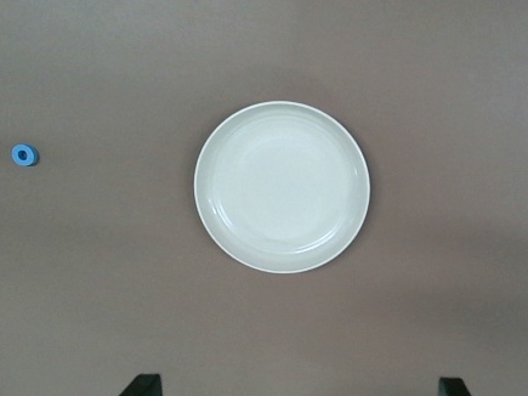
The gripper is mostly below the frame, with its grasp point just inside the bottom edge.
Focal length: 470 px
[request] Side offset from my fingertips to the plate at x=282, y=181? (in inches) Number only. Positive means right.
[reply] -1.9
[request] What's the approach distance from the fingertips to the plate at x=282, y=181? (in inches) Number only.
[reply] 15.6
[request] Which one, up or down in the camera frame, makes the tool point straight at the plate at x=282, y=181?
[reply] up
